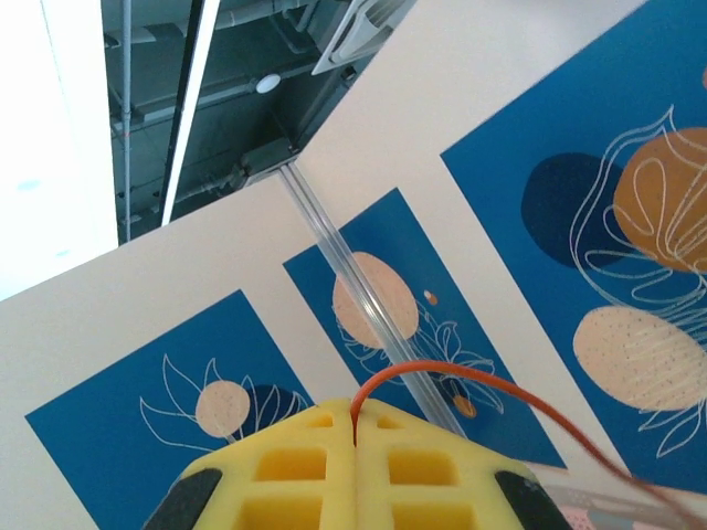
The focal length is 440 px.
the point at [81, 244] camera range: 143.6 in
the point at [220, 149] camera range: 186.9 in
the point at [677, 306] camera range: 20.3 in
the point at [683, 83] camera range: 16.3 in
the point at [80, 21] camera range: 68.0 in
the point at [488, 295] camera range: 29.2 in
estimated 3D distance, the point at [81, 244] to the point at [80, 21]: 94.5 in
